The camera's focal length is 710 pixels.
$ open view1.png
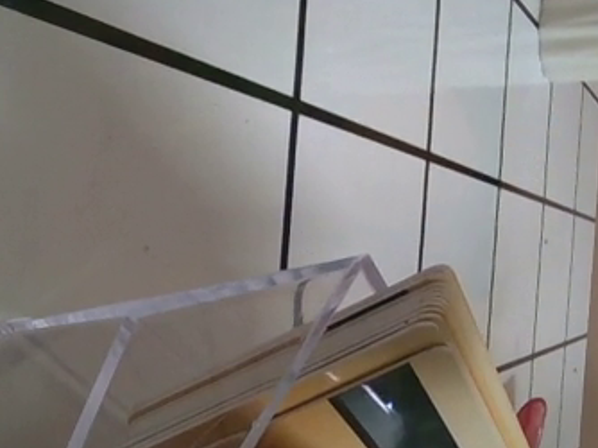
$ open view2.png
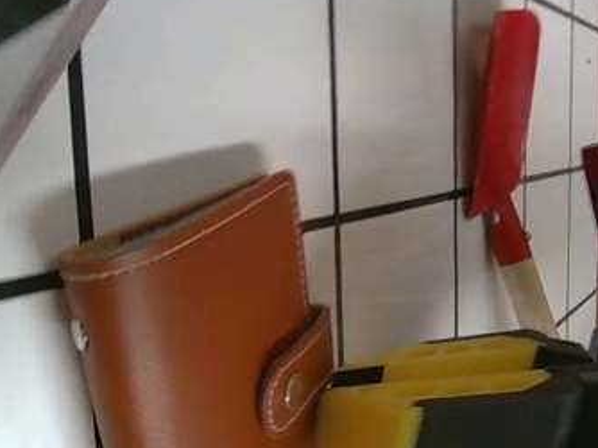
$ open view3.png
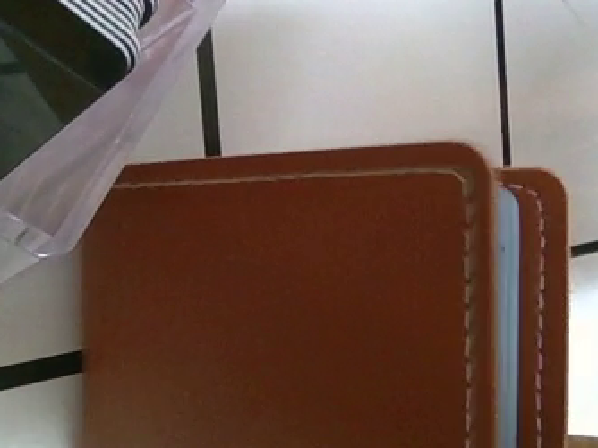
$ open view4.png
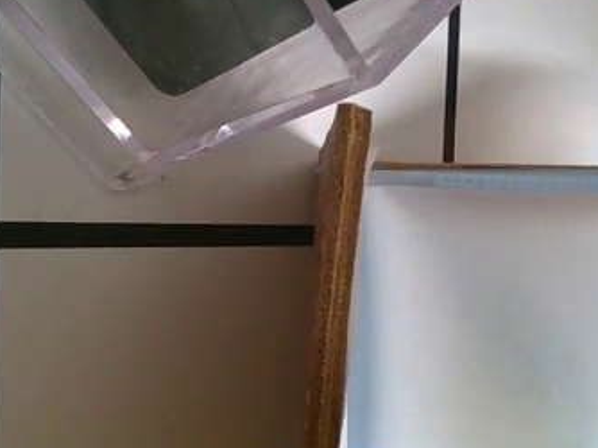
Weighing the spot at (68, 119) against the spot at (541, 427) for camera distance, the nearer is the spot at (68, 119).
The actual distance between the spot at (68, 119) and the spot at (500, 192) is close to 7.7cm.
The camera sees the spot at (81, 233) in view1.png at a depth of 13.9cm.
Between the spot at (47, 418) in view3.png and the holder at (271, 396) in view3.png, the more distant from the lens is the spot at (47, 418) in view3.png.
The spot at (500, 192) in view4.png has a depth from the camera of 13.1cm.
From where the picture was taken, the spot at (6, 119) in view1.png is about 12.4cm away.
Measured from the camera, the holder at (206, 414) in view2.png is 15.4cm away.
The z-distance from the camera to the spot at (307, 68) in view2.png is 21.3cm.
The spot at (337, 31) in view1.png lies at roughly 22.0cm from the camera.
